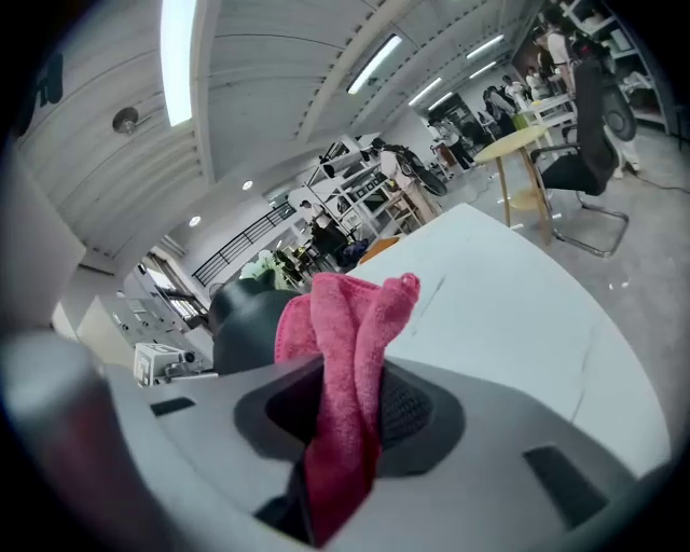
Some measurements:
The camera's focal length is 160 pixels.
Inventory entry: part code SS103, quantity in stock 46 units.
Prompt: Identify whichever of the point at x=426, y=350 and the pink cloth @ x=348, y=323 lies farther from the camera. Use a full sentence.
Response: Of the point at x=426, y=350 and the pink cloth @ x=348, y=323, the camera is farther from the point at x=426, y=350.

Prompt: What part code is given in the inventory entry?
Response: The part code is SS103.

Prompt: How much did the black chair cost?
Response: The photo doesn't show what the chair cost, so I can't tell.

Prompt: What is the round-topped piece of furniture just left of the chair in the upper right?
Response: It's a small table with a light yellowish top and wooden legs.

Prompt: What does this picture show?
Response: A wide-angle view from a gripper holding a pink cloth beside a white table, in a large room with shelves, chairs and several people in the background.

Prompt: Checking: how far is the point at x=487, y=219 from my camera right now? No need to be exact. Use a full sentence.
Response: Along the camera's viewing axis, the point at x=487, y=219 is 12 in out.

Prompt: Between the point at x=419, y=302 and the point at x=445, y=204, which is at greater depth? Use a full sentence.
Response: Of the pair the point at x=419, y=302 and the point at x=445, y=204, the one farther out is the point at x=445, y=204.

